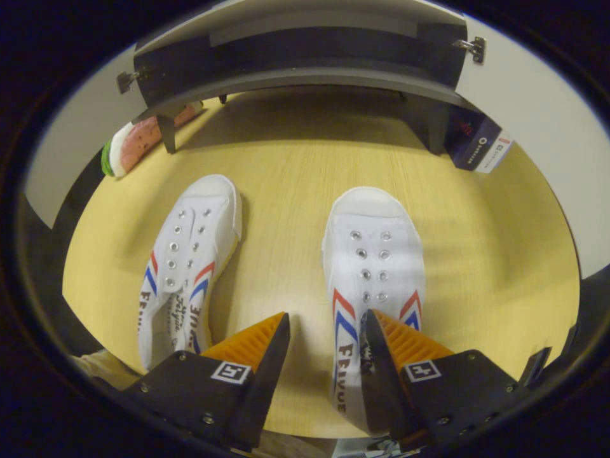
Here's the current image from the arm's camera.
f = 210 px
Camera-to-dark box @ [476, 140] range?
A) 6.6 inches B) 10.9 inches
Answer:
A
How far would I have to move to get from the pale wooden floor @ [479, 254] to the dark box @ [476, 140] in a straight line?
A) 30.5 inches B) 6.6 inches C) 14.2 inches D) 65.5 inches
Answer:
B
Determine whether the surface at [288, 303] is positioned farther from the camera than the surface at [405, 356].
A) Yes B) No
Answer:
A
